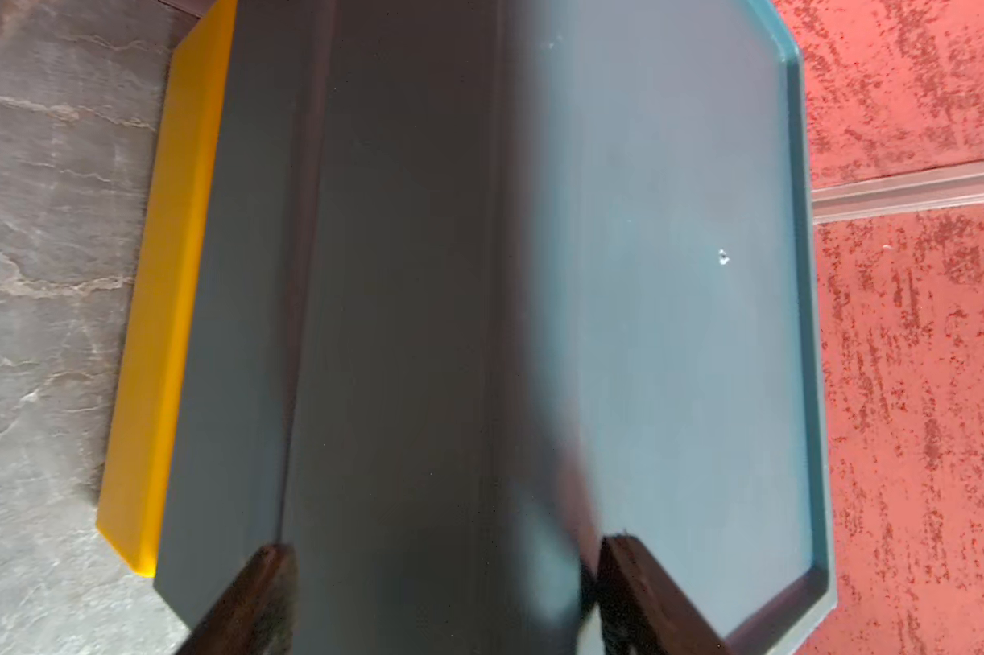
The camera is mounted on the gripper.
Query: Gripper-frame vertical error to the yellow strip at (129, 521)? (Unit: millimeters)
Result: Down by 82 millimeters.
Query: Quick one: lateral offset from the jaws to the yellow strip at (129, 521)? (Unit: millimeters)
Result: Left by 116 millimeters.
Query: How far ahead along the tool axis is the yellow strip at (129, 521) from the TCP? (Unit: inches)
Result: About 2.9 inches.
